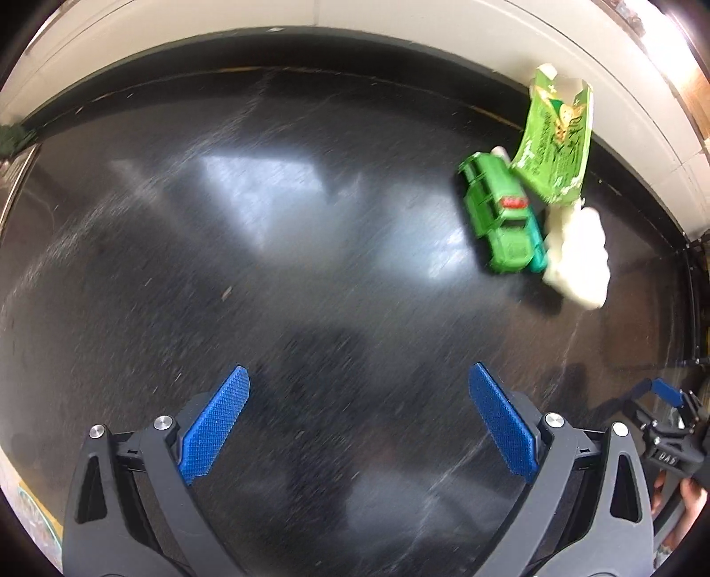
- Give the depth of the surface at (x=342, y=258) relative to the camera.
- It's 16.5 cm away.
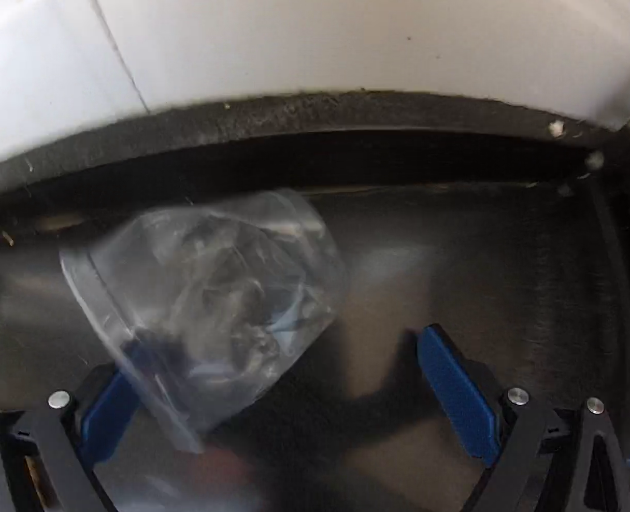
- Give the depth of the surface at (x=387, y=318) relative to the camera.
- It's 11.8 cm away.
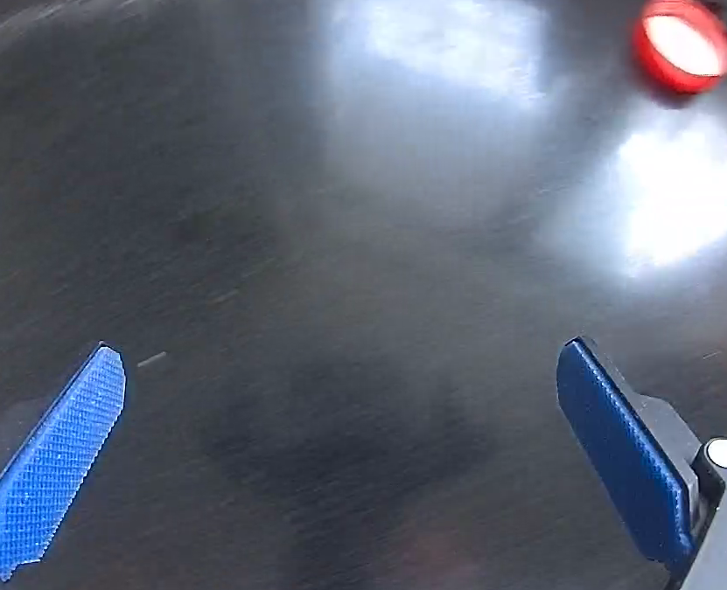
- Give the depth of the surface at (x=311, y=164) relative to the camera.
- It's 21.4 cm away.
